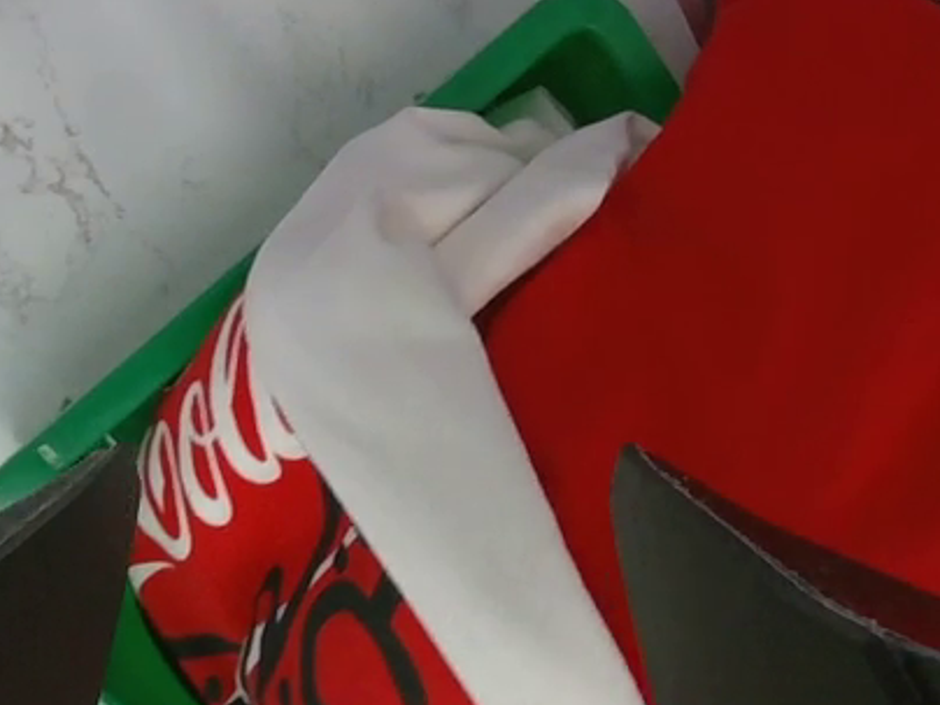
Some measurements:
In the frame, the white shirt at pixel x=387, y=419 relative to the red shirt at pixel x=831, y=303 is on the left.
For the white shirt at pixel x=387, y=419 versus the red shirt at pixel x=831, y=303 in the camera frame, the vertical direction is down.
